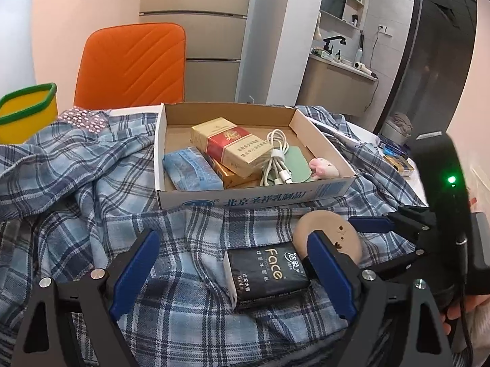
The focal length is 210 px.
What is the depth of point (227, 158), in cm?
22.7
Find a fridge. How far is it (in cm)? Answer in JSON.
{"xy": [205, 4], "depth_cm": 71.0}
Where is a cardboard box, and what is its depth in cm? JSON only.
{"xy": [177, 119], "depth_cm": 31.8}
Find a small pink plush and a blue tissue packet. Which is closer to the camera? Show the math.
Small pink plush: at (323, 169), depth ≈ 25.9 cm
Blue tissue packet: at (190, 172), depth ≈ 21.2 cm
Comparison: 21.2 < 25.9
Closer: blue tissue packet
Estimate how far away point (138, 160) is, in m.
0.26
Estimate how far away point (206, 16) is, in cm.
75.5
